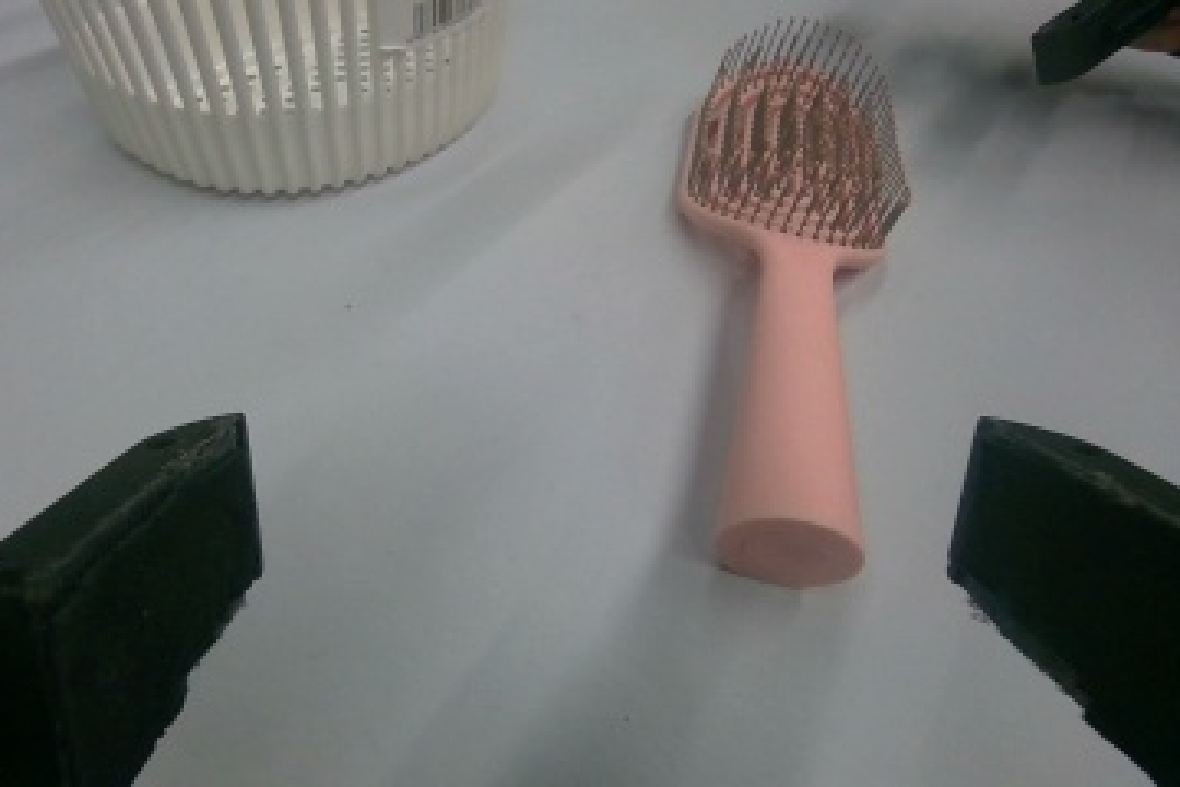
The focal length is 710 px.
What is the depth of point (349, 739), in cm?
13.7
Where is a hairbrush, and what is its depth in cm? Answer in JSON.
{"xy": [794, 181], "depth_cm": 24.8}
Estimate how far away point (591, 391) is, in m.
0.197
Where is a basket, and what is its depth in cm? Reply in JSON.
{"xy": [273, 96], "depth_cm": 20.1}
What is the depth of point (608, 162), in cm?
26.9
